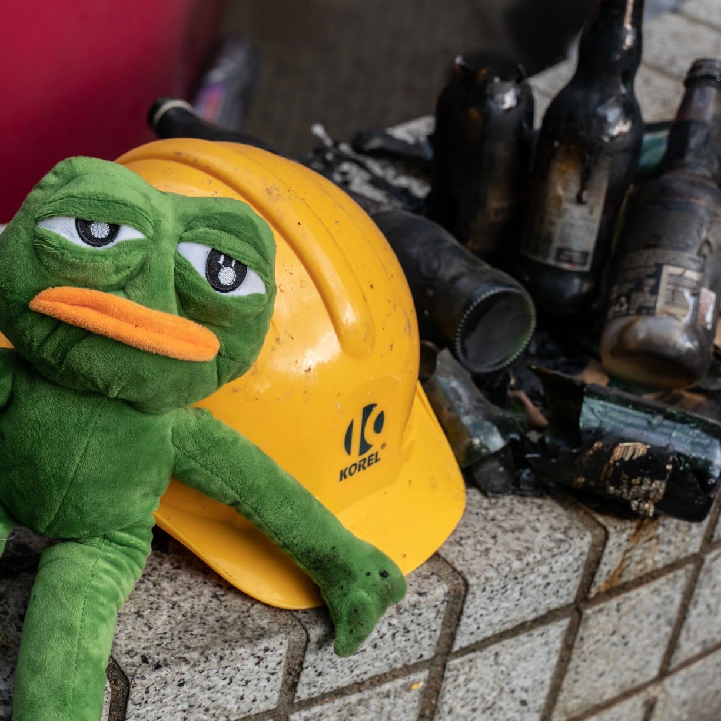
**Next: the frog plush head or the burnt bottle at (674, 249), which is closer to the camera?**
the frog plush head

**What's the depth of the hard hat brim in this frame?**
1.009m

